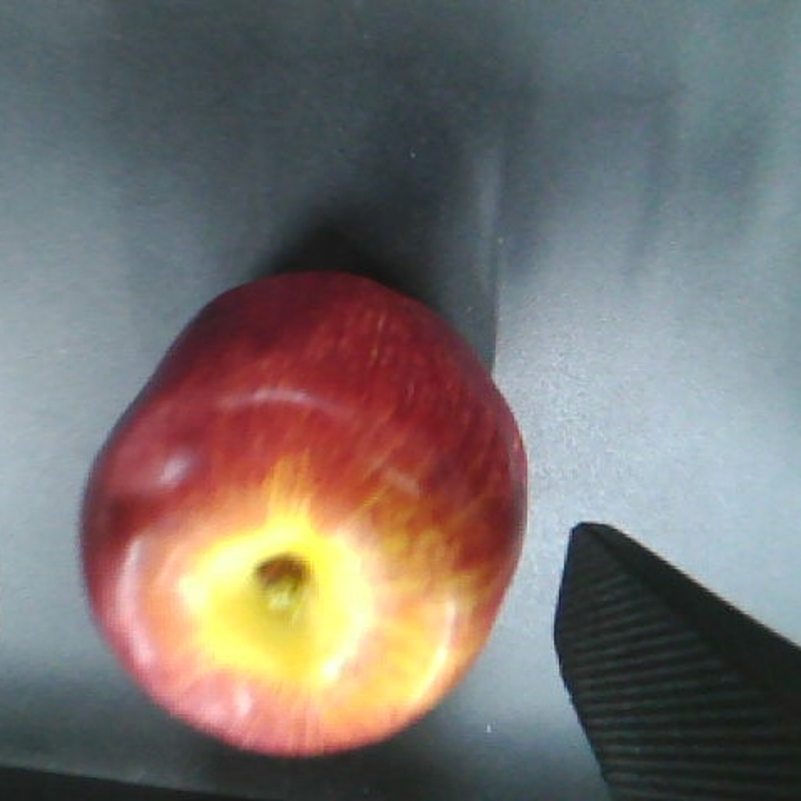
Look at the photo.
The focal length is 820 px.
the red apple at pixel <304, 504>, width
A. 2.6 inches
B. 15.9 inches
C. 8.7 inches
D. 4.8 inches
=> A.
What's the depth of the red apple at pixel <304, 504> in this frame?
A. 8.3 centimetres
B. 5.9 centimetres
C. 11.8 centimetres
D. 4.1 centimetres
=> C.
